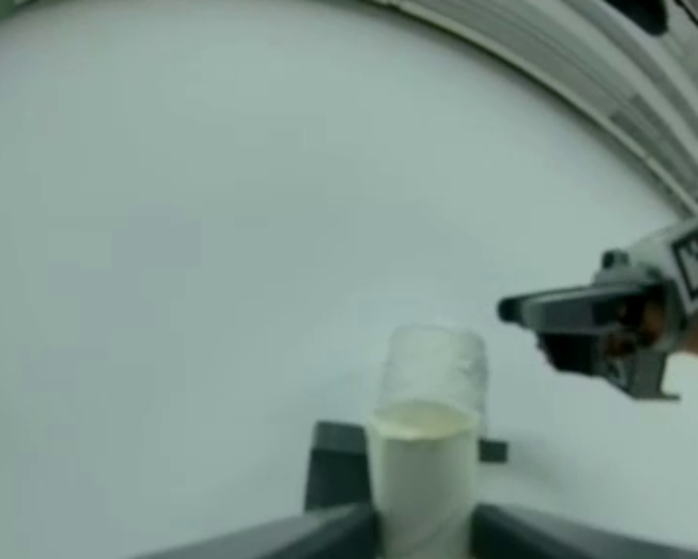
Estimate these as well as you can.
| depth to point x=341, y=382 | 30.3 cm |
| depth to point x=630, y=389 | 16.9 cm |
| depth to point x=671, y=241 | 15.2 cm |
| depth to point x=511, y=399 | 32.2 cm |
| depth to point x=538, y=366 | 35.8 cm |
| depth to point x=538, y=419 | 31.2 cm |
